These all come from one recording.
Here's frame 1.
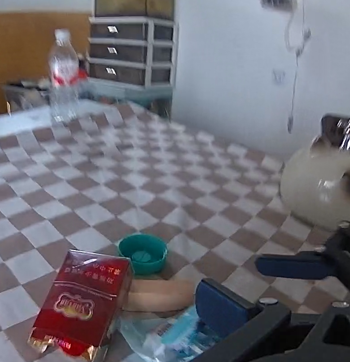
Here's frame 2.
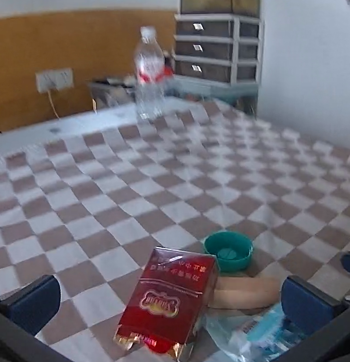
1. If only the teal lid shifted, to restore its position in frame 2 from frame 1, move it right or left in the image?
Right
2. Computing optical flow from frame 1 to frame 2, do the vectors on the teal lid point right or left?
Right
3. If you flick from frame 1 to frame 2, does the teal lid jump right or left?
Right
